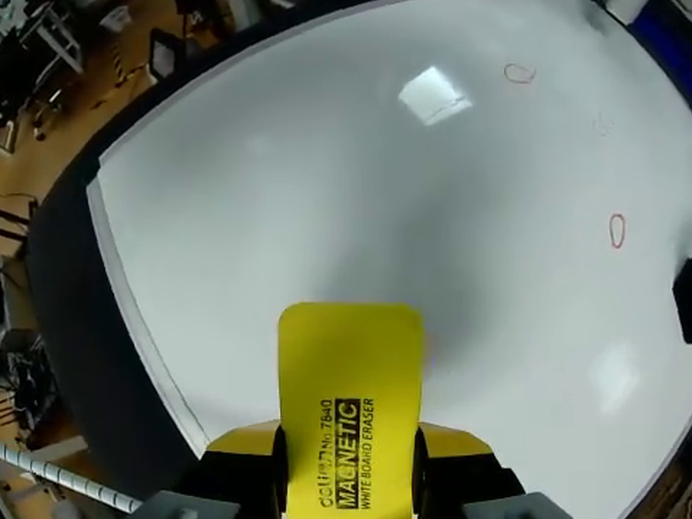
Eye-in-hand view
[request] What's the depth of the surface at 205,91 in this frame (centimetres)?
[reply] 21.5
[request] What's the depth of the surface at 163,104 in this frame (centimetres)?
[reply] 21.7
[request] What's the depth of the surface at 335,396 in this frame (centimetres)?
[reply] 8.4
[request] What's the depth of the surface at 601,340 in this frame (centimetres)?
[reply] 16.1
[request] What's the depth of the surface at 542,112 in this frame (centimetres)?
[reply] 20.1
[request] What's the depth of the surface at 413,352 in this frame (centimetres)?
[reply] 8.8
